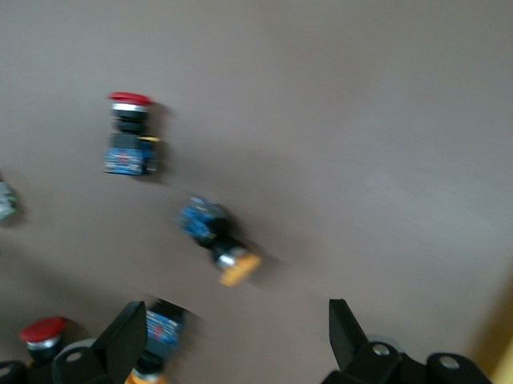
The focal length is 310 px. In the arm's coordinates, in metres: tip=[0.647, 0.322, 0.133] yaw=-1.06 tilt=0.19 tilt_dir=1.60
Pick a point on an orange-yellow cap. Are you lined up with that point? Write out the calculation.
Orange-yellow cap: pixel (246, 263)
Going straight down, the gripper lands at: (269, 250)
Offset right in the image ≈ -0.016 m
Offset up in the image ≈ -0.004 m
Image right, in the arm's axes = (cos(yaw), sin(yaw)) = (cos(-1.06), sin(-1.06)) = (0.489, -0.872)
Image up, in the arm's axes = (-sin(yaw), cos(yaw)) = (0.872, 0.489)
Move = offset right × image right + offset up × image up = -0.016 × (0.489, -0.872) + (-0.004) × (0.872, 0.489) = (-0.011, 0.012) m
Goal = tip + move = (0.647, 0.322) + (-0.011, 0.012) = (0.636, 0.334) m
Length of the move = √((-0.011)² + 0.012²) = 0.016 m
Lined up (within 0.02 m)? 0.016 < 0.02, so yes
